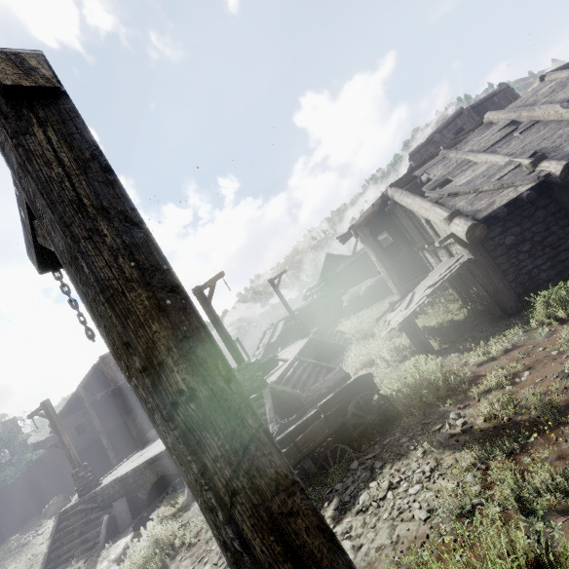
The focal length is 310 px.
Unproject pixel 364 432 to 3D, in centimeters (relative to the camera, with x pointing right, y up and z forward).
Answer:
(176, -325, 698)

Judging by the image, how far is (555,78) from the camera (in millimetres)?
11971

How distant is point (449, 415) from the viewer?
617 cm

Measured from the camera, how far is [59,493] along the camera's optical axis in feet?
106

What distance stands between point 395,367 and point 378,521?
6.13 m

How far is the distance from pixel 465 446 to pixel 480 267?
5794 millimetres

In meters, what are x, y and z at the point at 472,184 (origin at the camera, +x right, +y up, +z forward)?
(6.10, 3.27, 10.24)

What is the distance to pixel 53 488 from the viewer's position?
31994 mm

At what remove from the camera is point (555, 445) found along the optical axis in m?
4.11

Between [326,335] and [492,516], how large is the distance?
16995 millimetres

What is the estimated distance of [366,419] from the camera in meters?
7.23

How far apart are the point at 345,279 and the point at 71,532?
1453 inches

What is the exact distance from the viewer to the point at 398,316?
34.6 ft

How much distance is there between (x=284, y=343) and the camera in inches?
1336

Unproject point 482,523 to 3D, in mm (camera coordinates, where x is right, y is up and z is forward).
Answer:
(2333, -2821, 3794)

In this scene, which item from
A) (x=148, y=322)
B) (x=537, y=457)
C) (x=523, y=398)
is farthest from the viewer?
(x=523, y=398)

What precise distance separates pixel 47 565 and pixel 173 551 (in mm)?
9576

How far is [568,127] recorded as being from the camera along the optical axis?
361 inches

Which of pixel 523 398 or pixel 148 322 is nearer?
pixel 148 322

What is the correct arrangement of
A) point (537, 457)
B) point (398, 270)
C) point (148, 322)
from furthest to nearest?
point (398, 270) → point (537, 457) → point (148, 322)

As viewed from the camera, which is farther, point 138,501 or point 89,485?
point 89,485

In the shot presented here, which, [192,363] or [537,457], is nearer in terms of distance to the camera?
[192,363]

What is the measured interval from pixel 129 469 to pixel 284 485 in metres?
16.4
